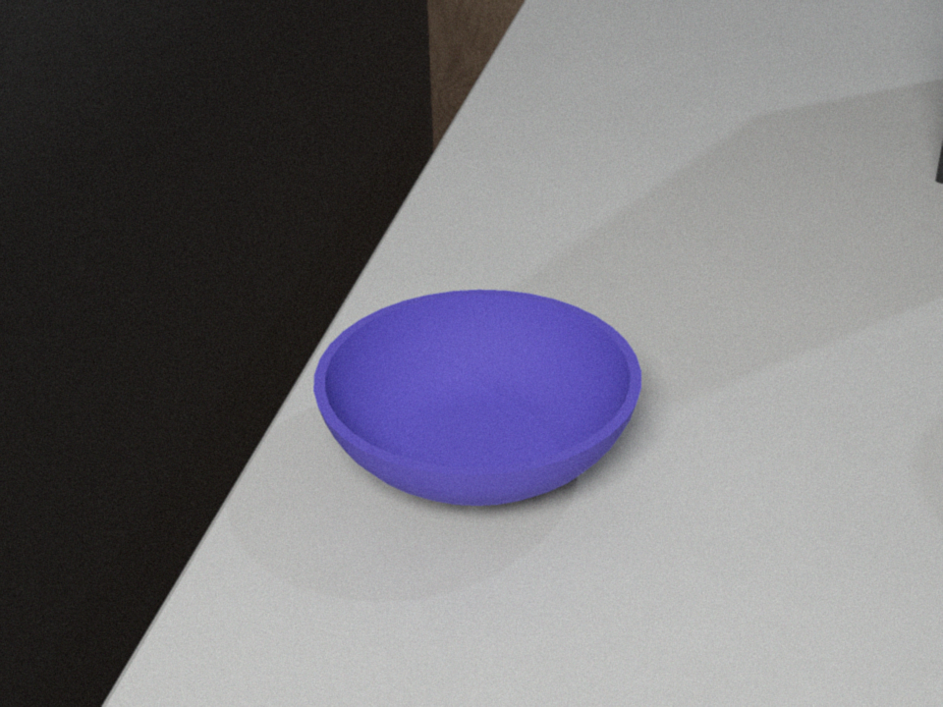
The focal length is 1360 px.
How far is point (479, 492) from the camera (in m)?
0.327
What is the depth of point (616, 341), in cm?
36.8
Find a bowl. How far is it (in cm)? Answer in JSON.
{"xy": [477, 394], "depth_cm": 38.7}
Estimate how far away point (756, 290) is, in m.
0.440
